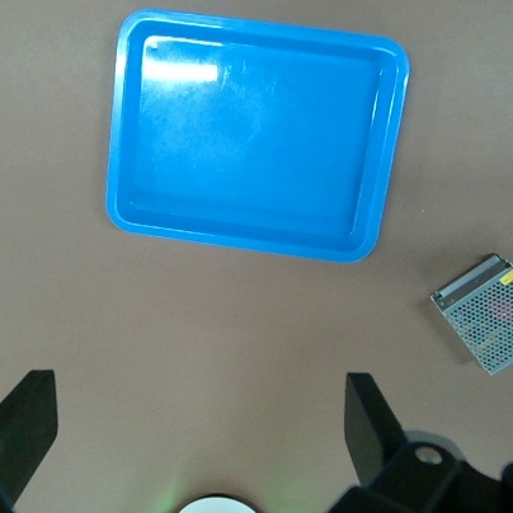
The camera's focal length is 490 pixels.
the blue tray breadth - 33.3 centimetres
